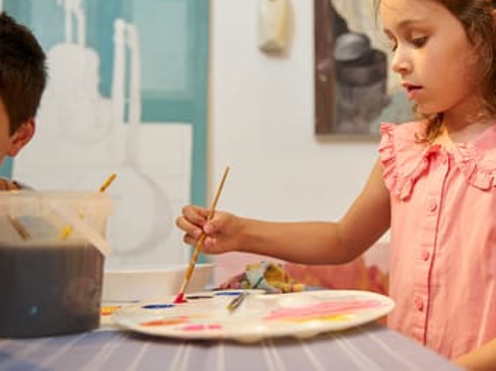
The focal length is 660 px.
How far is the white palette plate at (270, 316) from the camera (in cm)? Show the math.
Endpoints: (111, 316), (385, 316)
Physical size ~ 23.5 cm
Size in pixels = 385 - 111 = 274 px
Distance = focal length * physical size / size in pixels = 660 * 23.5 / 274 = 56.6 cm
